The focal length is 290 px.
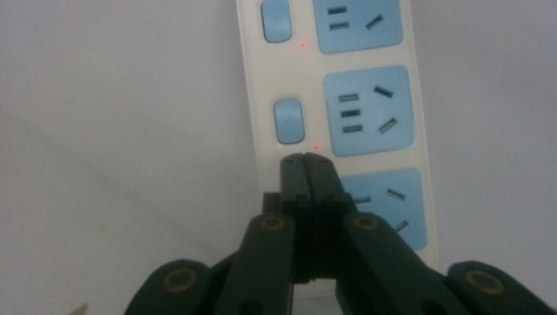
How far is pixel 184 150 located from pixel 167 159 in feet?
0.034

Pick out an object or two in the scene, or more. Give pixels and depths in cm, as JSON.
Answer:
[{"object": "blue switch", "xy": [287, 121], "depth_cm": 11.8}, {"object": "strip", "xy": [335, 99], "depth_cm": 11.6}]

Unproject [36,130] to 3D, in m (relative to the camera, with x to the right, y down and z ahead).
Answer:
(-0.129, -0.014, 0.151)

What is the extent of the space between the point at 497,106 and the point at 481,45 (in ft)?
0.106

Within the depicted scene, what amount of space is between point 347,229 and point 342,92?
6.5 centimetres

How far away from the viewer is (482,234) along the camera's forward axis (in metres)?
0.147

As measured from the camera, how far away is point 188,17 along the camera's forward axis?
0.147 meters

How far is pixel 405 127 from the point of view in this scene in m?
0.116

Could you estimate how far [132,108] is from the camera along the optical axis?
0.490ft

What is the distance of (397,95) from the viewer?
115 millimetres

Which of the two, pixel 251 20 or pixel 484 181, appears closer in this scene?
pixel 251 20

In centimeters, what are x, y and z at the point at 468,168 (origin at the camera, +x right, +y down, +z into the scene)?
(9.8, 0.6, 14.6)

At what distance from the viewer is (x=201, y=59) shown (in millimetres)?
147

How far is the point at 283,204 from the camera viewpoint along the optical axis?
0.076 metres

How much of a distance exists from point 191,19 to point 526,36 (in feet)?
0.557

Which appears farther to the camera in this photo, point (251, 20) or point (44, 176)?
point (44, 176)

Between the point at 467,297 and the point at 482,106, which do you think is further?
the point at 482,106

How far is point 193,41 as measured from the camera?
0.482 feet
